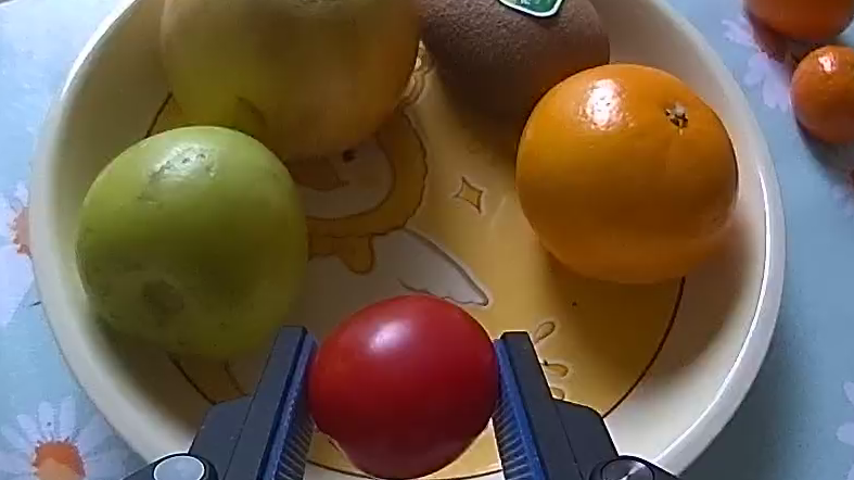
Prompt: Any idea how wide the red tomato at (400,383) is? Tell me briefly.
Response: I'd put it at 3.1 cm.

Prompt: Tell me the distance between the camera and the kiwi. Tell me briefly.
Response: 18.4 cm from the camera.

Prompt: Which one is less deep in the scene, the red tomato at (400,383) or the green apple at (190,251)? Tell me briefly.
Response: It's the red tomato.

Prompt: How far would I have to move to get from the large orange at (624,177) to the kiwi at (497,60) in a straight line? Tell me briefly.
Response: About 5.6 cm apart.

